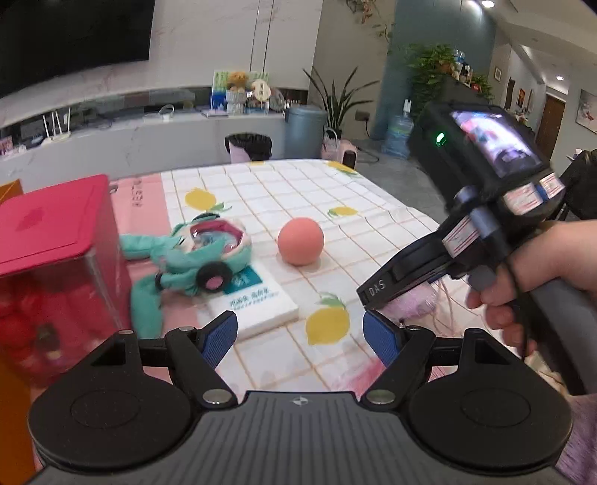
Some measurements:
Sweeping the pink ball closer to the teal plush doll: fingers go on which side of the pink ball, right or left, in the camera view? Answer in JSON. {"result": "right"}
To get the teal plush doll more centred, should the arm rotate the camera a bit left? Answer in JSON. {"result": "yes"}
